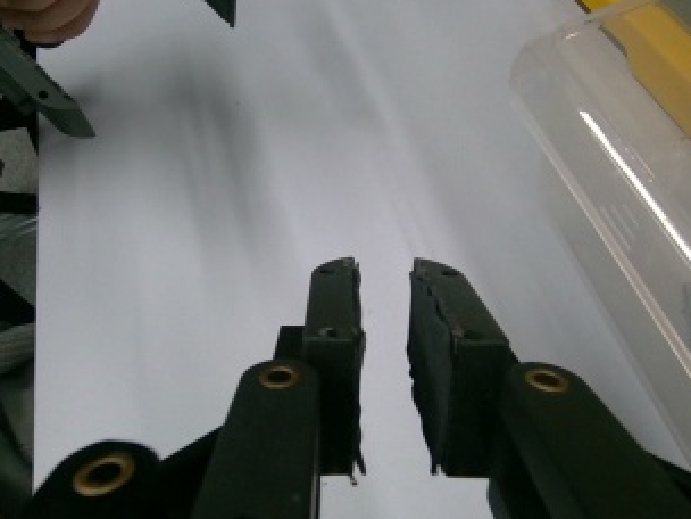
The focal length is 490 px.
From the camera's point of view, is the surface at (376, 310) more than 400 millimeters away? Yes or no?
No.
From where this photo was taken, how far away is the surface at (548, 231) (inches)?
Somewhere near 8.6 inches.
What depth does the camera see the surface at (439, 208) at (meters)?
Maybe 0.238 meters.
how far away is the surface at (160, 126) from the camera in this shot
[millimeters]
It's about 311 millimeters away.
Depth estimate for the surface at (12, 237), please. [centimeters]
I'd say 103.3 centimeters.
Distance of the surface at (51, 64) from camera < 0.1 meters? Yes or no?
No.
